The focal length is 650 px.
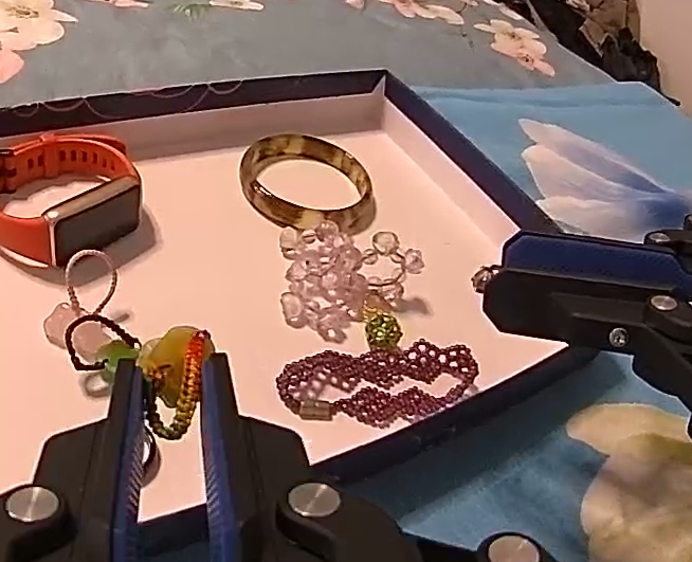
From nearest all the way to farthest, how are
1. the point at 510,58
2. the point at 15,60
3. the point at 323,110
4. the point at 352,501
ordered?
1. the point at 352,501
2. the point at 323,110
3. the point at 15,60
4. the point at 510,58

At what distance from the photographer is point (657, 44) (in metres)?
1.558

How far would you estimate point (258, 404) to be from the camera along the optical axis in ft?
0.698

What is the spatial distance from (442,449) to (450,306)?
70 mm

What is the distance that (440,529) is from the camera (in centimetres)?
19.9

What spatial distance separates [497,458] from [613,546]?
58 mm

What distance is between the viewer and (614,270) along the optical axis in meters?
0.178

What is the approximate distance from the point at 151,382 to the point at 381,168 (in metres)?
0.230

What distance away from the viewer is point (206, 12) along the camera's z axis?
0.603 metres

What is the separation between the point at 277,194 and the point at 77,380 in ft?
0.432

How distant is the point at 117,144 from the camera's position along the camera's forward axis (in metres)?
0.261

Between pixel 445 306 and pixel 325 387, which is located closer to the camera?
pixel 325 387

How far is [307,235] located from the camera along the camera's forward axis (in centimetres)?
26.5

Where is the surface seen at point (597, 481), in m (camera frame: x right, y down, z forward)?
(0.100, 0.076, 0.230)

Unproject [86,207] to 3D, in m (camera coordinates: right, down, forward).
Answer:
(-0.092, -0.026, 0.218)

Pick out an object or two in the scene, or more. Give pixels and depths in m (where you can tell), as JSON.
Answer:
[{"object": "bangle", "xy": [306, 180]}, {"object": "purple beaded bracelet", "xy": [378, 376]}, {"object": "colourful braided charm", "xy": [187, 380], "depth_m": 0.123}, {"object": "orange watch", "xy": [55, 196]}]

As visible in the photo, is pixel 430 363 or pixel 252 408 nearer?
pixel 252 408

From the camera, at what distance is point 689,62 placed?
58.83 inches
